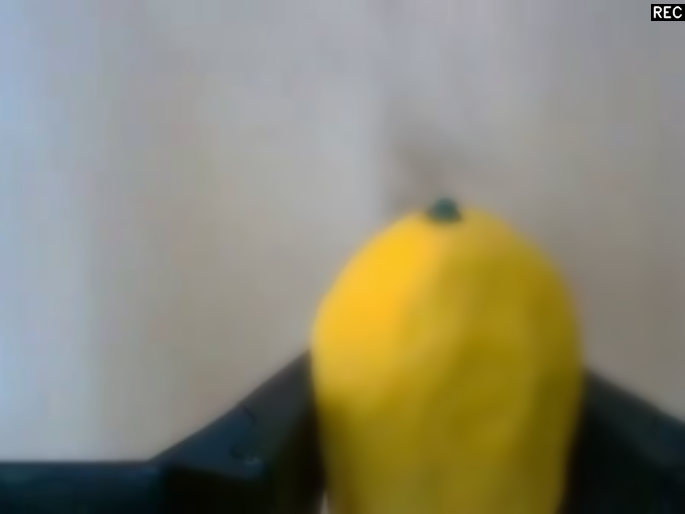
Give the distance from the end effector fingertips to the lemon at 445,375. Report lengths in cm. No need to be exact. 5cm
